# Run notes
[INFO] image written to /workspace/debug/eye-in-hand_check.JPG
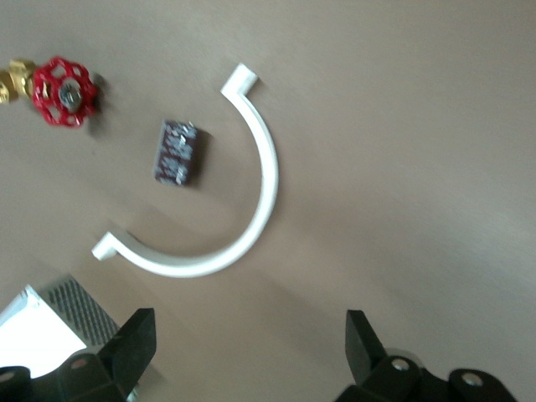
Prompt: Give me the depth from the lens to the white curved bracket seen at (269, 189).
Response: 24.2 cm

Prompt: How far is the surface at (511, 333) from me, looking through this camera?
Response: 25.7 cm

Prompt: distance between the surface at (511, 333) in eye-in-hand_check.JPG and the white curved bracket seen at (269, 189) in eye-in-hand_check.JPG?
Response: 22.5 cm

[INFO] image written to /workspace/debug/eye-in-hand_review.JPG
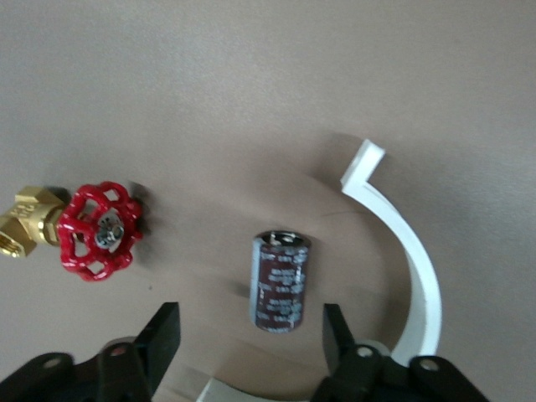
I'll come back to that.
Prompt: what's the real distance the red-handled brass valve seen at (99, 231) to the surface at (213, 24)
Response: 11.6 cm

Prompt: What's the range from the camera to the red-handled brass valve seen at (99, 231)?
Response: 15.5 cm

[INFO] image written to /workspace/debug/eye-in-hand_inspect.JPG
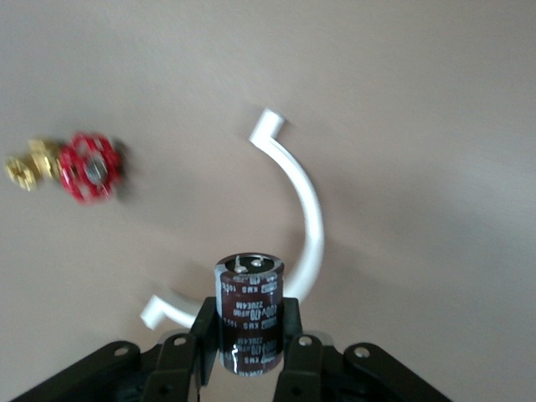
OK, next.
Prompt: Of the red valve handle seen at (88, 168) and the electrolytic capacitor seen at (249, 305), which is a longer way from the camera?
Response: the red valve handle

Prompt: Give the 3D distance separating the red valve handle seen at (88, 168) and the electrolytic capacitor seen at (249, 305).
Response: 16.7 cm

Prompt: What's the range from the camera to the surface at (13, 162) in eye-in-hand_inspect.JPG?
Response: 23.7 cm

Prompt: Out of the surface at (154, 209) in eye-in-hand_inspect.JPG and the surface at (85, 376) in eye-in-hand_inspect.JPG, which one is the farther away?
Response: the surface at (154, 209) in eye-in-hand_inspect.JPG

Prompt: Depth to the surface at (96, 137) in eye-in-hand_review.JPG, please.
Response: 18.3 cm

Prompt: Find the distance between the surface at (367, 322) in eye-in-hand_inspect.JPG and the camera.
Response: 26.5 cm

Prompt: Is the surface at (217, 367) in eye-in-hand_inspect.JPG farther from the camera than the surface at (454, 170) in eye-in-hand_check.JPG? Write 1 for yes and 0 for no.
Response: 1

